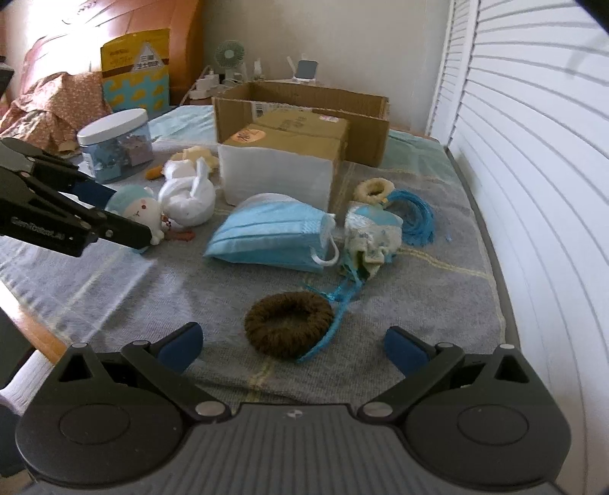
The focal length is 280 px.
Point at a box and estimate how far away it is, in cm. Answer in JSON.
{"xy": [246, 102], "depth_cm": 30.9}
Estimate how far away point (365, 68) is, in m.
0.818
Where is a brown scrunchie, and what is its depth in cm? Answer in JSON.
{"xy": [284, 325], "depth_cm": 15.4}
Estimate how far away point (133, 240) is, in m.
0.176
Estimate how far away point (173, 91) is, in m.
0.831
